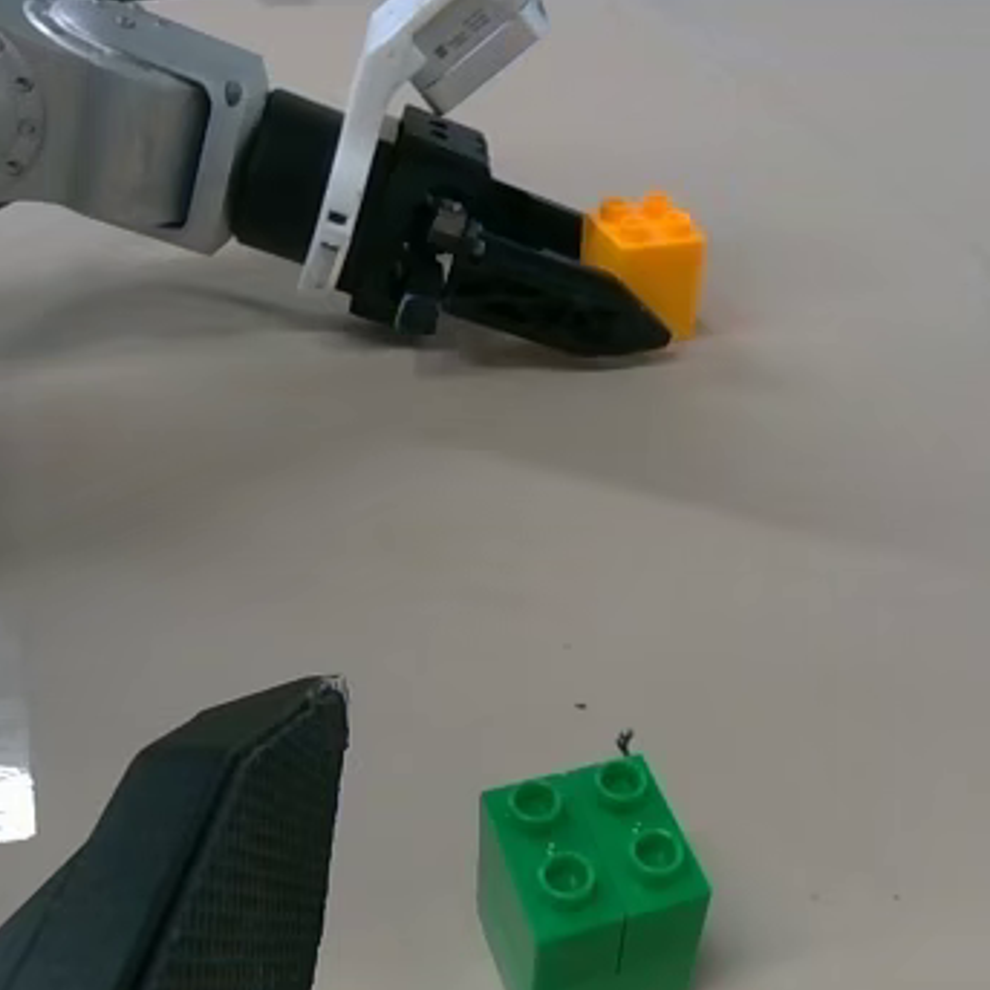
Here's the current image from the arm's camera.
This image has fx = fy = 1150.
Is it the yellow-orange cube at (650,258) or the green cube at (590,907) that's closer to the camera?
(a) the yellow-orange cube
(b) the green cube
(b) the green cube
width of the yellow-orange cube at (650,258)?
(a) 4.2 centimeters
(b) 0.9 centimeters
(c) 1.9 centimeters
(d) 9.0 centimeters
(a) 4.2 centimeters
